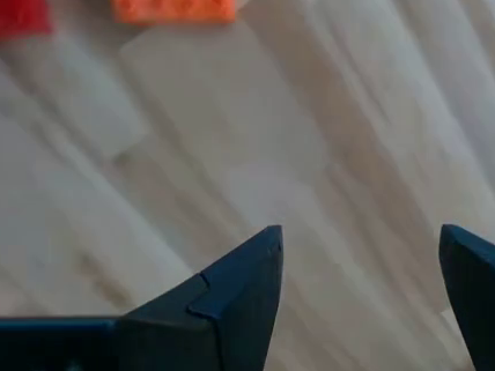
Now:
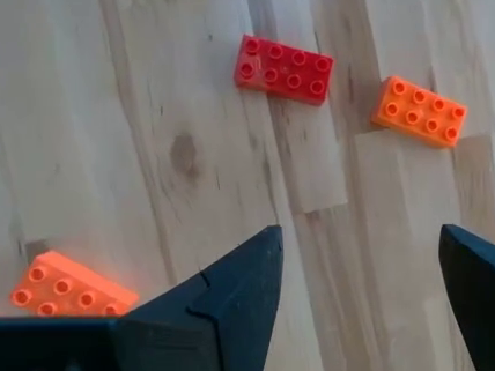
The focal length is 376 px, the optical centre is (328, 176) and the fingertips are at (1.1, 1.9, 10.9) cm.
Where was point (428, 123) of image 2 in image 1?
[181, 3]
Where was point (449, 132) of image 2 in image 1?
[214, 2]
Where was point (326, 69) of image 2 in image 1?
out of view
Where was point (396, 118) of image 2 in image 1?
[140, 12]
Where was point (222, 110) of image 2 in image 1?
out of view
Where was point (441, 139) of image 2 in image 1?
[210, 15]
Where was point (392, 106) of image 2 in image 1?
[124, 1]
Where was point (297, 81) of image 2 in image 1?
out of view
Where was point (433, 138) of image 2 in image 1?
[197, 18]
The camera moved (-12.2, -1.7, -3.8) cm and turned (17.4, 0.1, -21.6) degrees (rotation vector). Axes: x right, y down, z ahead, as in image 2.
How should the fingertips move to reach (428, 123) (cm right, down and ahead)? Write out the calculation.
Match in image 1: (181, 3)
Lens distortion: small
Without the rotation = (181, 3) rotated by (-17.4, -0.1, 21.6) degrees = (242, 89)
Disparity in x = 242 − 428 = -186 px
Pixels from centre = 242 − 328 = -86 px
Depth = (focal length × move right − pixels from centre × move ahead) / disparity = (376 × (-12.2) − (-86) × (-3.8)) / (-186) = (-4587.2 − 326.8) / (-186) = -4914 / (-186) = 26.4 cm
Right of the camera = (x − centre x) × depth / focal length = (428 − 328) × 26.4 / 376 = 7.0 cm
Down from the camera = (y − centre y) × depth / focal length = (123 − 176) × 26.4 / 376 = -3.7 cm
Offset = (right, down, depth) − fingertips = (7.0, -3.7, 26.4) − (1.1, 1.9, 10.9) = (5.9, -5.6, 15.5) cm
If I closed now, would that point be between the fingertips? no
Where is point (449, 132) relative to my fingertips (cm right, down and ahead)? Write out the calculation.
Match in image 1: (214, 2)
Lens distortion: small
Without the rotation = (214, 2) rotated by (-17.4, -0.1, 21.6) degrees = (269, 99)
Disparity in x = 269 − 449 = -180 px
Pixels from centre = 269 − 328 = -59 px
Depth = (focal length × move right − pixels from centre × move ahead) / disparity = (376 × (-12.2) − (-59) × (-3.8)) / (-180) = (-4587.2 − 224.2) / (-180) = -4811.4 / (-180) = 26.7 cm
Right of the camera = (x − centre x) × depth / focal length = (449 − 328) × 26.7 / 376 = 8.6 cm
Down from the camera = (y − centre y) × depth / focal length = (132 − 176) × 26.7 / 376 = -3.1 cm
Offset = (right, down, depth) − fingertips = (8.6, -3.1, 26.7) − (1.1, 1.9, 10.9) = (7.5, -5.0, 15.8) cm
If I closed now, would that point be between the fingertips? no
